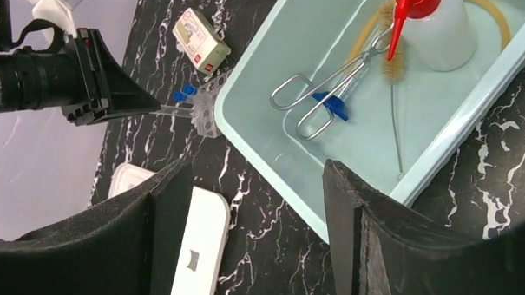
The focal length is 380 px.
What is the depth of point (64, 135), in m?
0.766
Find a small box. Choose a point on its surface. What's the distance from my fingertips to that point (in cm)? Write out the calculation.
Where the fingertips would meet: at (255, 168), depth ≈ 14.9 cm
Small box: at (201, 43), depth ≈ 59.7 cm
Ahead = object depth - fingertip depth = 59.7 - 14.9 = 44.8 cm
Right of the fingertips ≈ -10.8 cm
Down from the fingertips ≈ -14.4 cm
Straight-line distance = sqrt(ahead^2 + right^2 + down^2) = sqrt(44.8^2 + (-10.8)^2 + (-14.4)^2) = 48.3 cm
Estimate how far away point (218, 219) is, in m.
0.544
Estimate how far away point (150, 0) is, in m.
0.765
